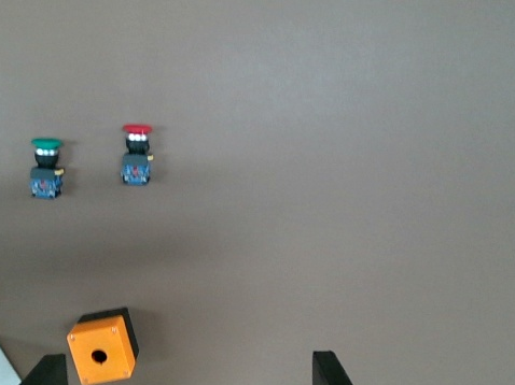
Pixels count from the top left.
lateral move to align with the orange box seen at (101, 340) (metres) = left by 0.14
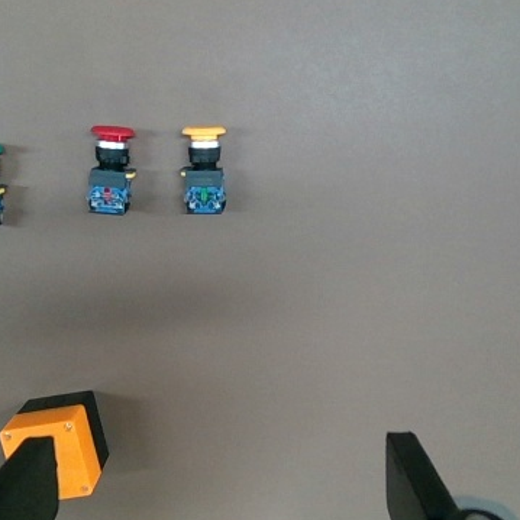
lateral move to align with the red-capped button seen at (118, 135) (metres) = left by 0.11
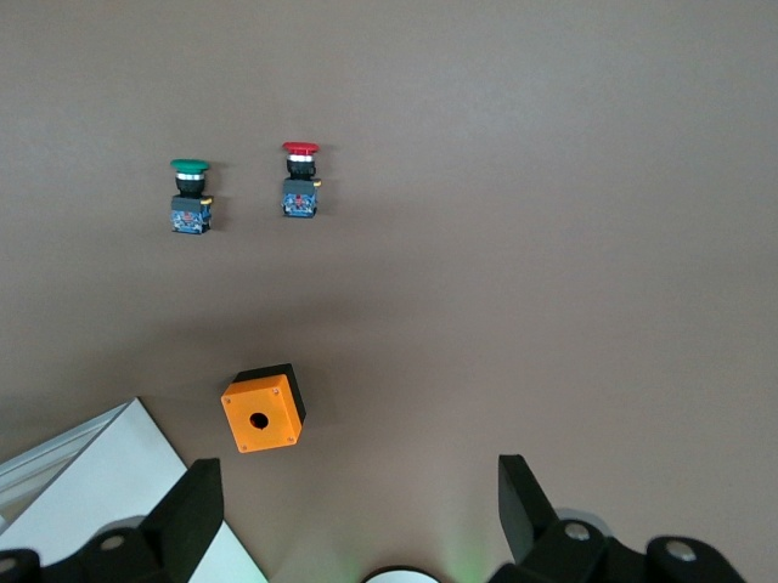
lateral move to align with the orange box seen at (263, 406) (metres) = left by 0.13
